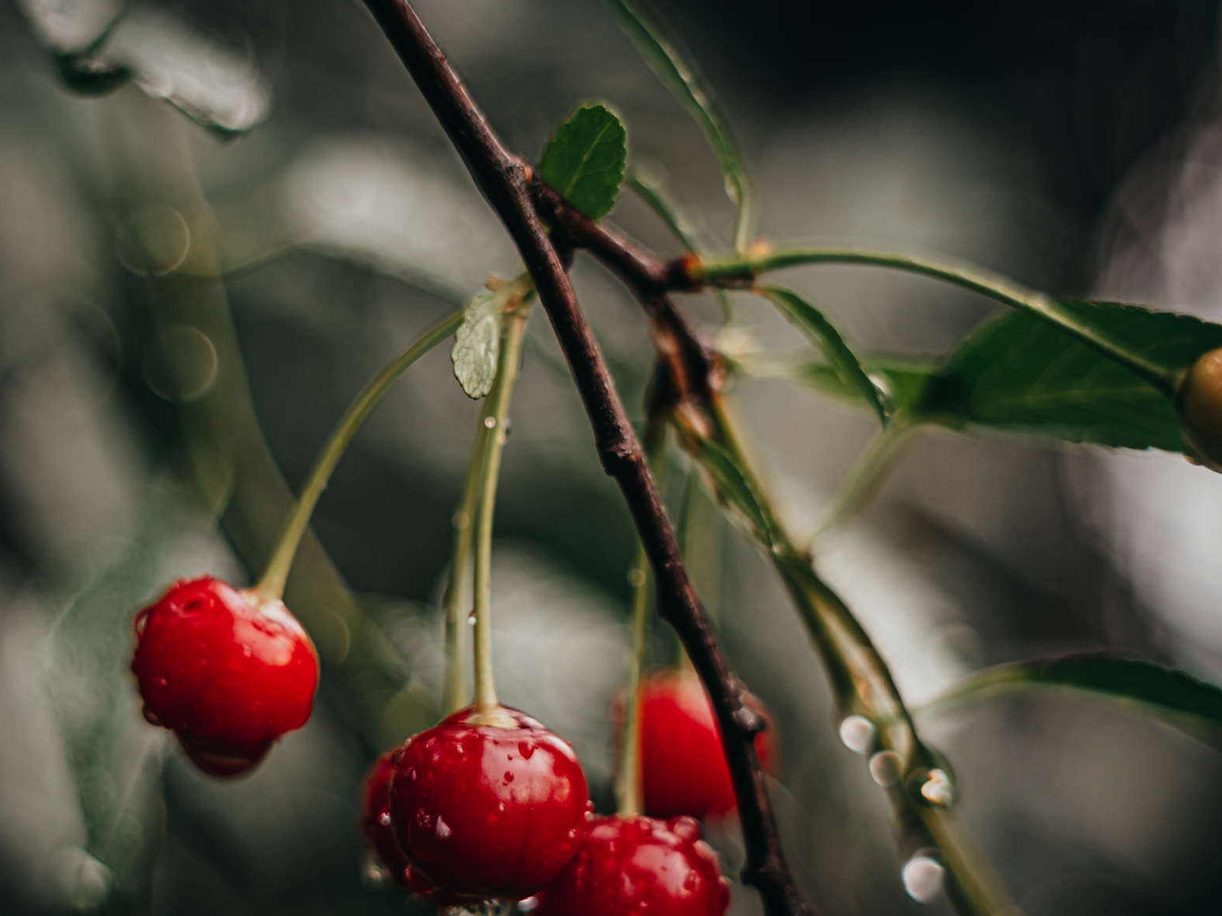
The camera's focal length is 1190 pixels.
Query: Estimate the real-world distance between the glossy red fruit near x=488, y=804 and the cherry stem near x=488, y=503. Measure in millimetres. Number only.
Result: 28
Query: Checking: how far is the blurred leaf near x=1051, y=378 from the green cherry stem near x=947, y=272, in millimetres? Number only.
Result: 20
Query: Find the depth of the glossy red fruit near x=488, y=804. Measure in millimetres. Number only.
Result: 104
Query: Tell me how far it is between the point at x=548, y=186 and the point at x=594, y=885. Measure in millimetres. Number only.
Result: 67
